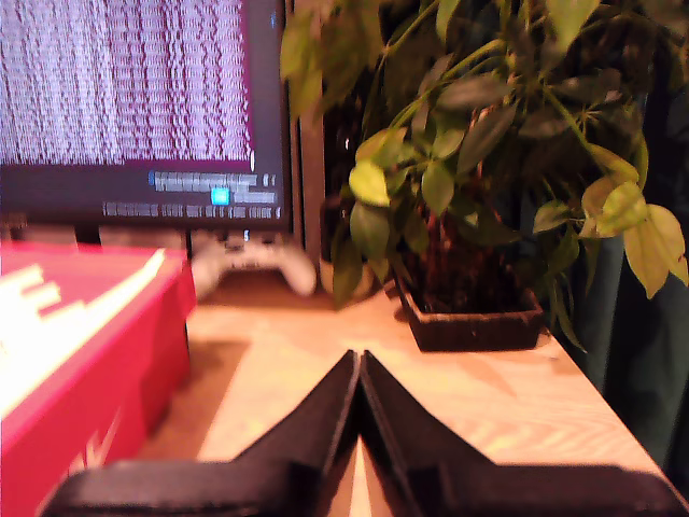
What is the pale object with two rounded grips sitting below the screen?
A game controller
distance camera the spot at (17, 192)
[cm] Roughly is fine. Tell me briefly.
The scene depth at the spot at (17, 192) is 48 centimeters.
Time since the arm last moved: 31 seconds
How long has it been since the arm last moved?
It has been 31 seconds since the arm last moved.
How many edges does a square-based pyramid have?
A square-based pyramid has eight edges.
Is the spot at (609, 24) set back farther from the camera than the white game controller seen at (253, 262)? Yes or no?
No.
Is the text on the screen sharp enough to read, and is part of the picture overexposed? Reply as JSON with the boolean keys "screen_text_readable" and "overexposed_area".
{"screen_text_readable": false, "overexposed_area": true}
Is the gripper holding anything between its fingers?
No, the gripper's fingers are not holding anything.
